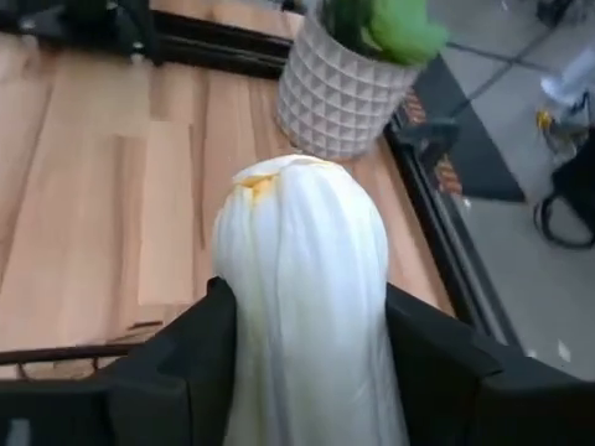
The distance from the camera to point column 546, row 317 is 65.5 in.
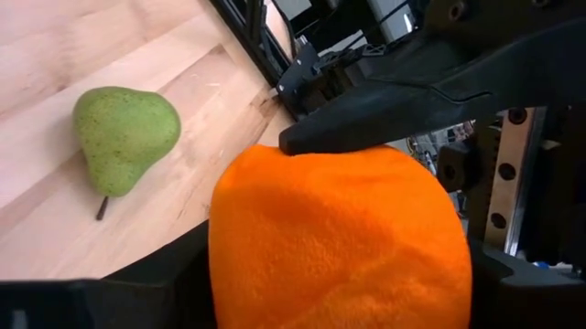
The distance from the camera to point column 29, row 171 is 8.8 in.
